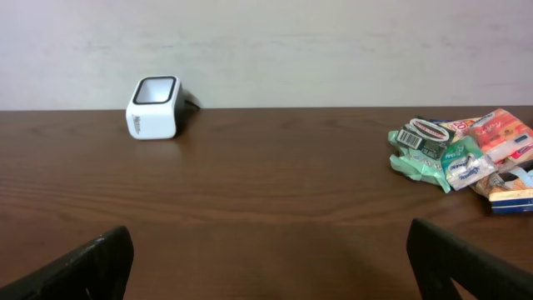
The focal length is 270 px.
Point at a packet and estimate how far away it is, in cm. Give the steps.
Position in the image: (419, 167)
Edge pixels: (408, 177), (423, 155)
Size in pixels = √((423 − 408)² + (177 − 155)²) = 27 px
True size ≈ 3.9 cm
Distance from the camera = focal length × true size ÷ size in pixels = 270 × 3.9 ÷ 27 = 39.0 cm
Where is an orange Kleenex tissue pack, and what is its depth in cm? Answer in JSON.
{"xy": [502, 134], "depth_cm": 35.3}
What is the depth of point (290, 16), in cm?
52.1
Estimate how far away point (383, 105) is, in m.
0.615
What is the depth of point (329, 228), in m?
0.315
